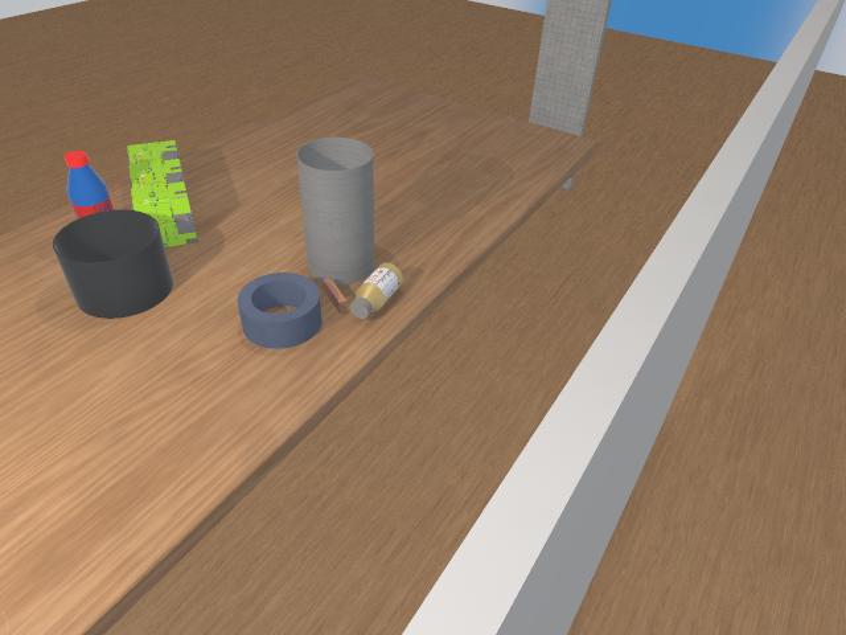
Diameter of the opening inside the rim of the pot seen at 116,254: 13.6 centimetres
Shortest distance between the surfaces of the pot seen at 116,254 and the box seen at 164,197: 3.3 centimetres
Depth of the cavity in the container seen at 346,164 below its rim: 18.9 centimetres
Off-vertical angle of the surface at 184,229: 0°
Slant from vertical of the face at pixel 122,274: 0°
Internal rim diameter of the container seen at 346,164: 10.7 centimetres
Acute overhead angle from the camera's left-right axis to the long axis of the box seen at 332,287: 61°
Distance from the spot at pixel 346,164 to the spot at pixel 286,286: 21.3 centimetres
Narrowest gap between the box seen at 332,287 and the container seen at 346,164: 1.0 centimetres
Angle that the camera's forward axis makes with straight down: 50°
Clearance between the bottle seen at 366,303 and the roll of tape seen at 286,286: 4.2 centimetres
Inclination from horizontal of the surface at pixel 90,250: 89°
